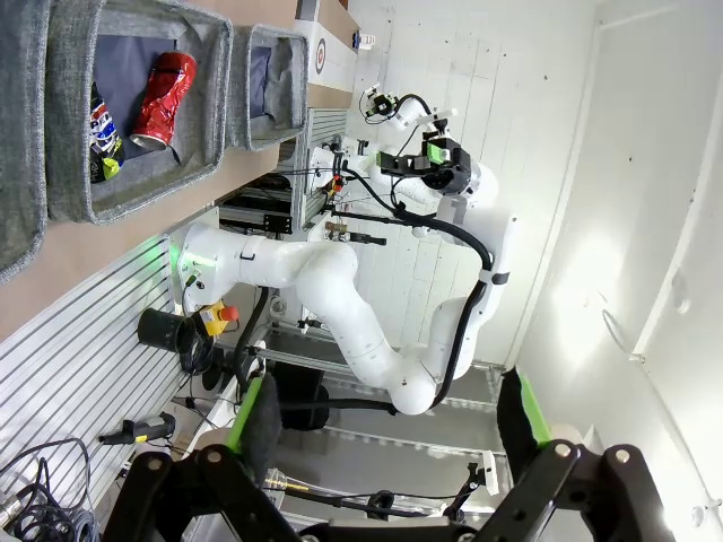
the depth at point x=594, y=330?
About 2.62 m.
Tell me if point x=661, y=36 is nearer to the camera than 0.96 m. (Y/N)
N
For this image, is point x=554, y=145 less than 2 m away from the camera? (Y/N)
N
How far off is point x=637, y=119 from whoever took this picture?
2.28 m, roughly.
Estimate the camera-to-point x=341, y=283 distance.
That's 0.84 m.
